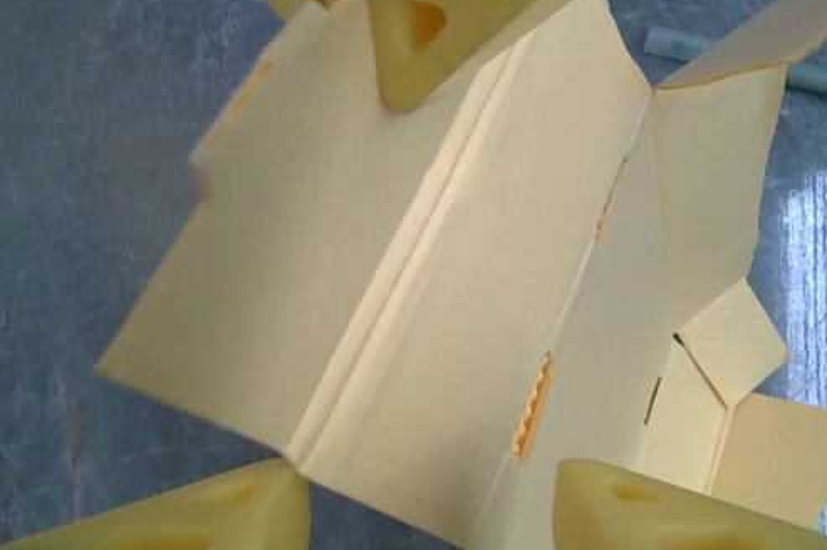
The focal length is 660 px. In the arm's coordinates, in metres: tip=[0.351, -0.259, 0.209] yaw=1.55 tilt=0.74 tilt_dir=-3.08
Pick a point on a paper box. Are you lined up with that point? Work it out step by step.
Paper box: at (460, 294)
Going straight down, the gripper lands at: (430, 487)
Error right in the image ≈ 0.005 m
Error up in the image ≈ 0.027 m
Image right, in the arm's axes = (cos(yaw), sin(yaw)) = (cos(1.55), sin(1.55)) = (0.021, 1.000)
Image up, in the arm's axes = (-sin(yaw), cos(yaw)) = (-1.000, 0.021)
Move = error right × image right + error up × image up = 0.005 × (0.021, 1.000) + 0.027 × (-1.000, 0.021) = (-0.027, 0.006) m
New position = tip + move = (0.351, -0.259) + (-0.027, 0.006) = (0.324, -0.253) m
Length of the move = √((-0.027)² + 0.006²) = 0.028 m
Lined up (within 0.02 m)? 0.028 ≥ 0.02, so no
